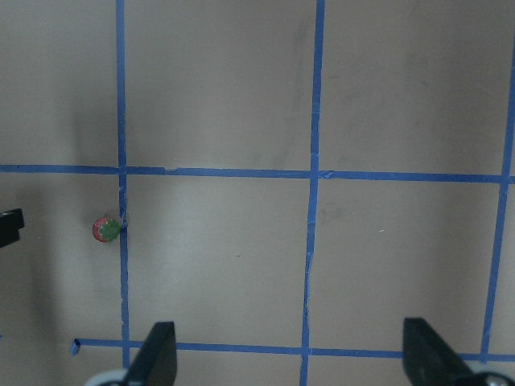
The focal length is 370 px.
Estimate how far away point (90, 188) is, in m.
0.48
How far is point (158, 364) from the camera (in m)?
0.12
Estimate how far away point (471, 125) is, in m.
0.45
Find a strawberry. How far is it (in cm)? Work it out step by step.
Position in the image: (106, 228)
Endpoints: (106, 217), (106, 242)
Size in the image = 242 - 217 = 25 px
Physical size: about 3.1 cm
Depth = focal length * physical size / size in the image = 370 * 3.1 / 25 = 45.9 cm
